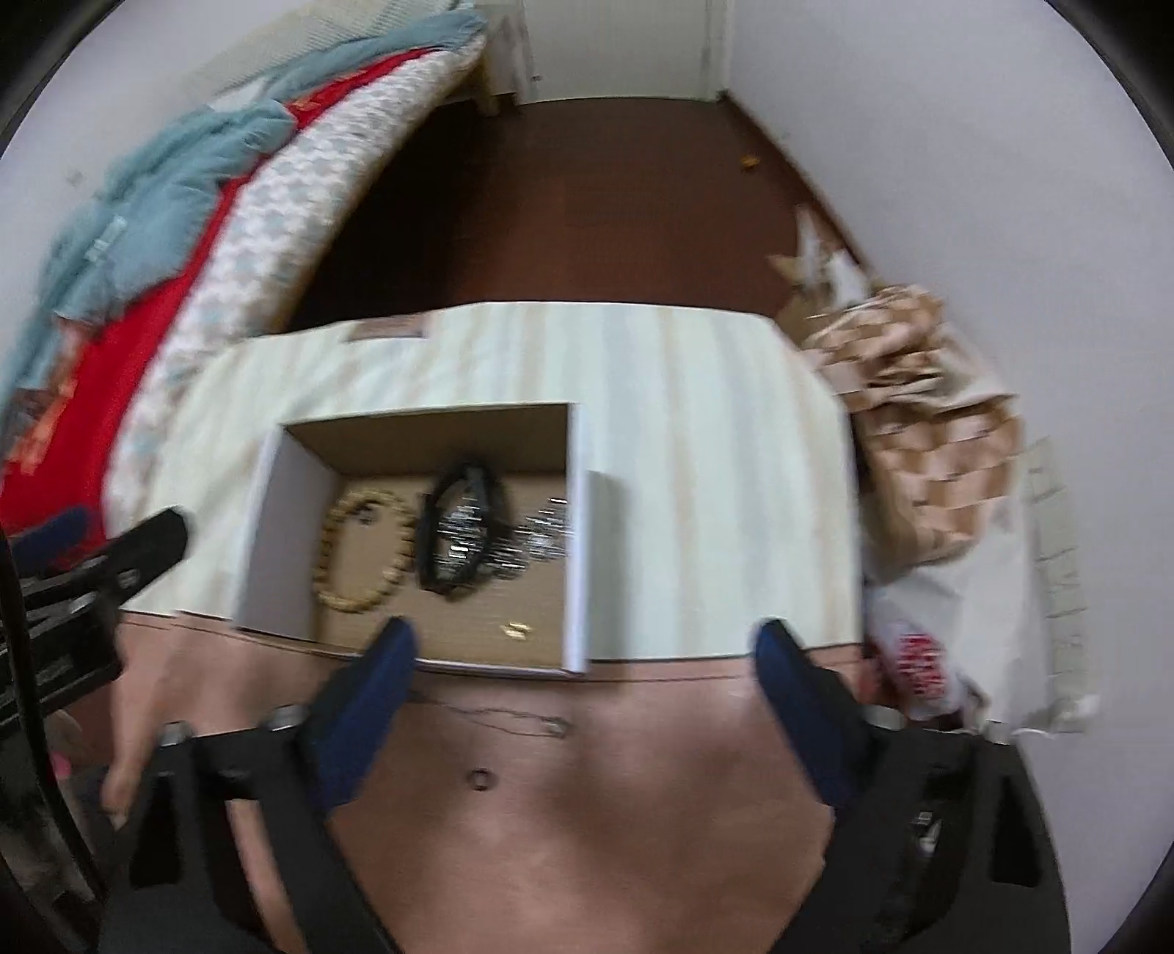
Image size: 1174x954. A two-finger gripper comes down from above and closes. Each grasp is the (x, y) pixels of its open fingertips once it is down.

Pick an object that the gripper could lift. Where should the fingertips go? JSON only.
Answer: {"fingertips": [[382, 550], [519, 555]]}

